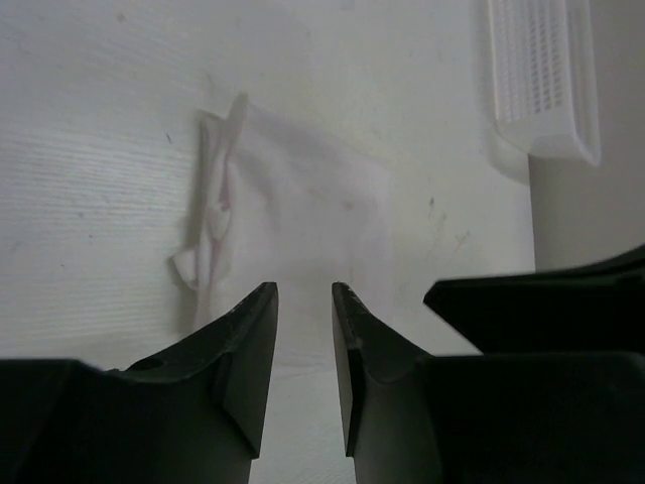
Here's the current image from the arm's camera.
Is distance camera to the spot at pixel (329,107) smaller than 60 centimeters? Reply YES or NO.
YES
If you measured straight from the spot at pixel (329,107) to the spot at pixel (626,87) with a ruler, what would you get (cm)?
About 64.5 centimeters
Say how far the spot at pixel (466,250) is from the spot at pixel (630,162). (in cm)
About 41.0 centimeters
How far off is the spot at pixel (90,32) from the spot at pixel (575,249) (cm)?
About 78.7 centimeters
